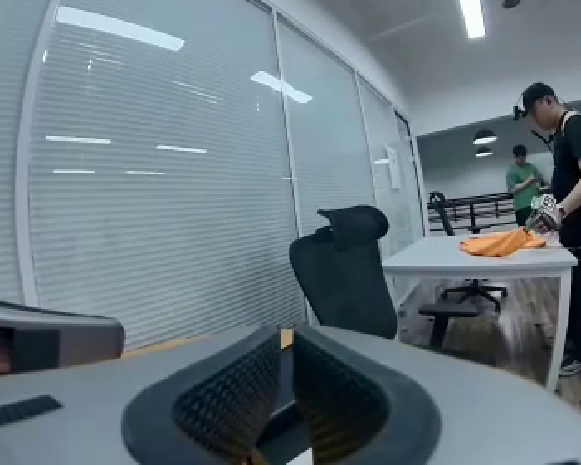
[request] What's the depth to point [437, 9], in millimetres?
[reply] 2258
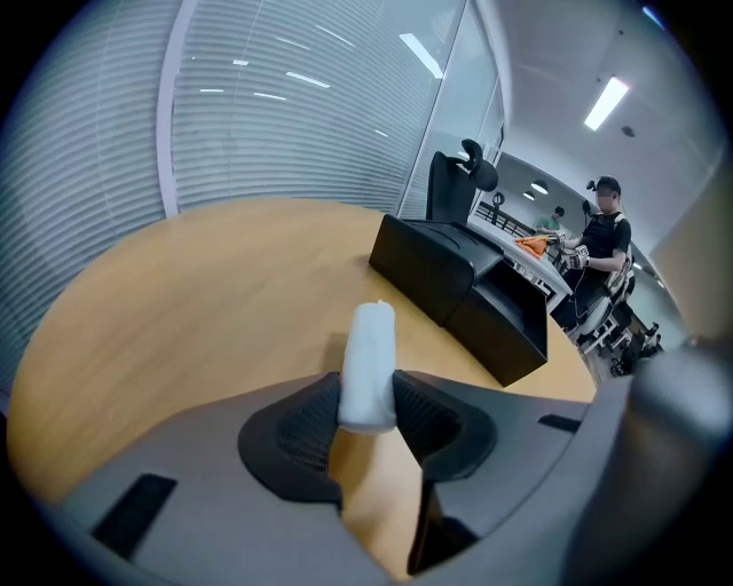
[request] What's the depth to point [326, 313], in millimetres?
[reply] 171
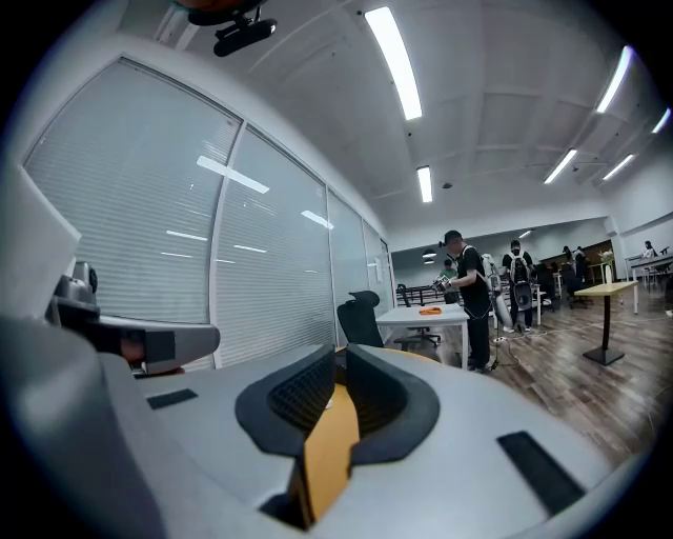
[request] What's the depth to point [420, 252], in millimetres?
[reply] 4810
